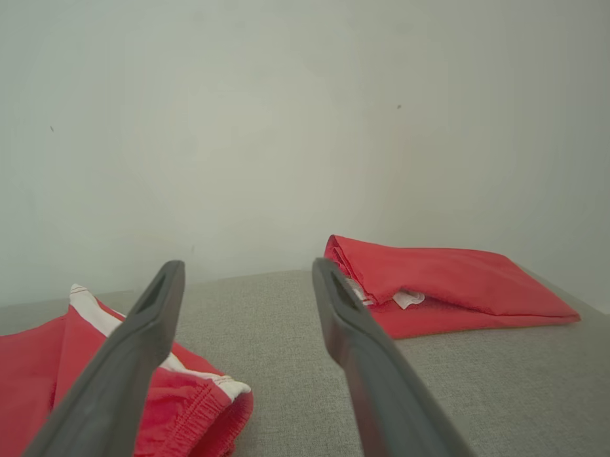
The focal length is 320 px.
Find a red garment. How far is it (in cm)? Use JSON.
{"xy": [482, 293], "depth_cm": 32.4}
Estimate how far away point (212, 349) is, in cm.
31.1
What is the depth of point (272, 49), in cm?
50.7
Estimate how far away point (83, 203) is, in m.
0.588
